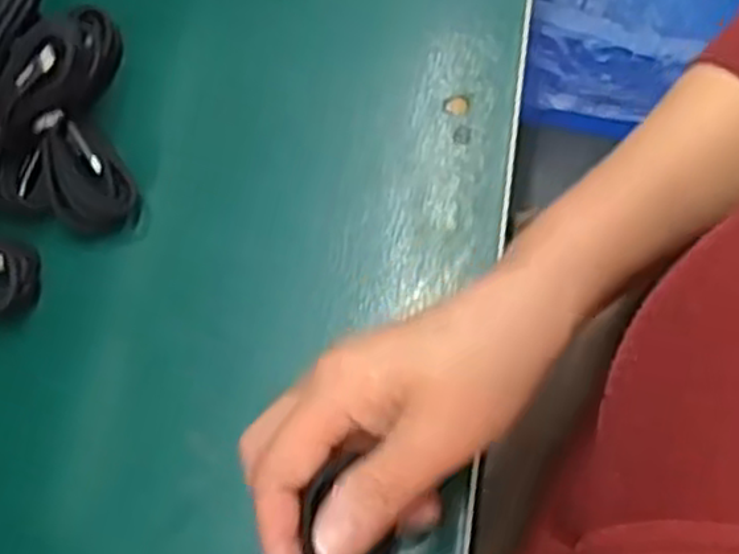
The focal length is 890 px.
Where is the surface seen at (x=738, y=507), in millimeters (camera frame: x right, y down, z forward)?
(92, 57, 223)

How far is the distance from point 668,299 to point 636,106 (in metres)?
0.900

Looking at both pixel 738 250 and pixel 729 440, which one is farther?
pixel 738 250

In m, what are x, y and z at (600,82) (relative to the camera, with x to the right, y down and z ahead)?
(0.277, -0.233, 1.091)

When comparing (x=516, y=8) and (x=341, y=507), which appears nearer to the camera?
(x=341, y=507)

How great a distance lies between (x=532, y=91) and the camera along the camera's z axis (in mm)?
1128

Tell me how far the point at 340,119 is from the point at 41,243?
0.155 metres

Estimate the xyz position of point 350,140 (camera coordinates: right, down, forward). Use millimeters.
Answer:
(-9, -66, 435)

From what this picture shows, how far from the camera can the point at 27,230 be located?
0.418m

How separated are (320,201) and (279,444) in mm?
150

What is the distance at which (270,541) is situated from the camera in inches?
12.07

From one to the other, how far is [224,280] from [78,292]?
6.9 cm

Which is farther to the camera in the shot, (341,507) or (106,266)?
(106,266)

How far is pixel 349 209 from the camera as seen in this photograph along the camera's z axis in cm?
42.1

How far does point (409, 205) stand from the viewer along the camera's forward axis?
41.8cm

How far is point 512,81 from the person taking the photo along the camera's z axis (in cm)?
43.7

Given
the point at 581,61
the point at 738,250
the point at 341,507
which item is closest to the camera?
the point at 738,250

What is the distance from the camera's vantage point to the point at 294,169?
17.16 inches

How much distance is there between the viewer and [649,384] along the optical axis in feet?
0.841

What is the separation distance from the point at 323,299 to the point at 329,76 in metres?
0.118

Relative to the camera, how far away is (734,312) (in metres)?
0.241

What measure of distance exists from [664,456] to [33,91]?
0.303m

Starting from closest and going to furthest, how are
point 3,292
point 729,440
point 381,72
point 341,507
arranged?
1. point 729,440
2. point 341,507
3. point 3,292
4. point 381,72
